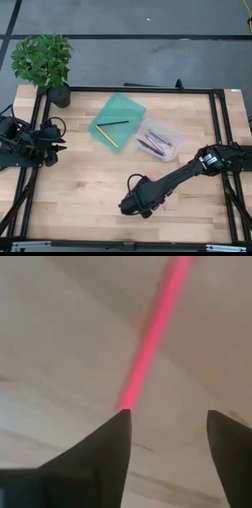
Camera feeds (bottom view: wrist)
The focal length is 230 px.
### How should I move — left/right, up/down — so the gripper aims at the pink stick at (153,333), in centimeters?
left: 0.9cm / up: 3.6cm

### find the forward offset of the pink stick at (153,333) from the fingertips along the gripper's pointing direction
(in centimeters)
4.0cm

